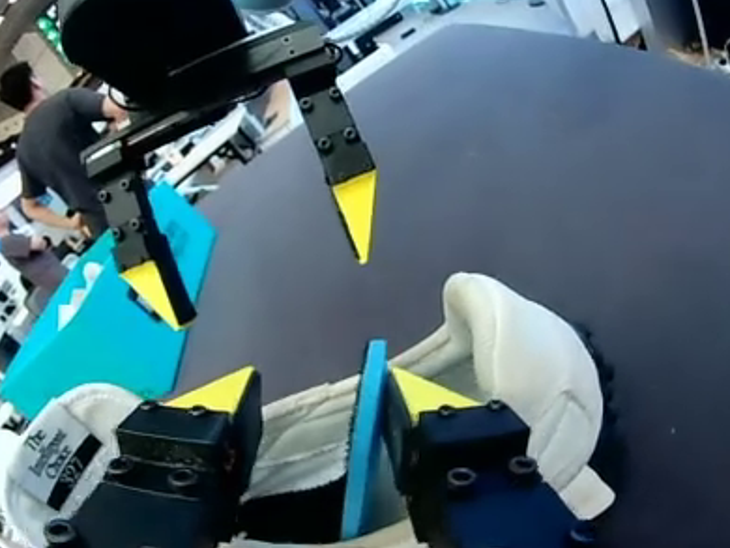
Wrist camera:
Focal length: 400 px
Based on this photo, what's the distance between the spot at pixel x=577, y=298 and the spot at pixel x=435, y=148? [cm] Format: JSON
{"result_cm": 27.1}
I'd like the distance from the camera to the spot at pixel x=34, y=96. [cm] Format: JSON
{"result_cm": 107.7}
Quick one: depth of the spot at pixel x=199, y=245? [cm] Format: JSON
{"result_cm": 60.8}
